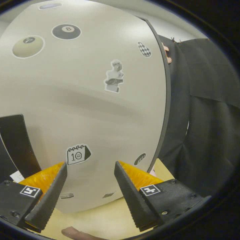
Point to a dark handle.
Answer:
(17,143)

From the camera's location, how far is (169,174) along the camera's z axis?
0.65m

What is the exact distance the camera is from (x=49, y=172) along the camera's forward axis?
0.10 m

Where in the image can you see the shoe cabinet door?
[77, 110]

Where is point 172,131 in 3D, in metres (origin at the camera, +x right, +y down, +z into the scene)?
(0.503, 0.111, 0.932)

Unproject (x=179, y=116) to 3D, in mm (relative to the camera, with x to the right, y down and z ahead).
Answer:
(559, -38, 907)

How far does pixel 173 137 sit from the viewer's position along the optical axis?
3.118ft

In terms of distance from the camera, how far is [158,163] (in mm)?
795

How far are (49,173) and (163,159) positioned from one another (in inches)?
44.22

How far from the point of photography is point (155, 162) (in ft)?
2.65

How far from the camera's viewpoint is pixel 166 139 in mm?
943

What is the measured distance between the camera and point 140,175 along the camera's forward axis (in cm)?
11.3

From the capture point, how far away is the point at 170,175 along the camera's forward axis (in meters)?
0.65

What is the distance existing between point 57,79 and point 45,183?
0.15 meters
